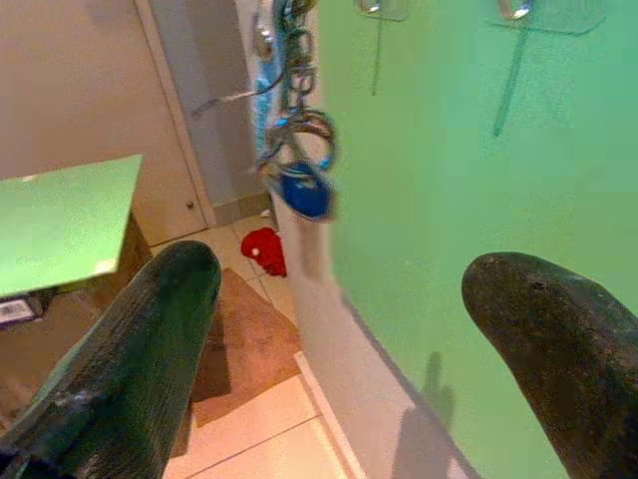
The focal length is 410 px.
Operator: Of the two, the brown mat and the spot at 620,32, which is closest to the camera?
Robot: the spot at 620,32
Operator: From this vantage point, how far off is the spot at 570,361 (millimetres)?
Robot: 66 millimeters
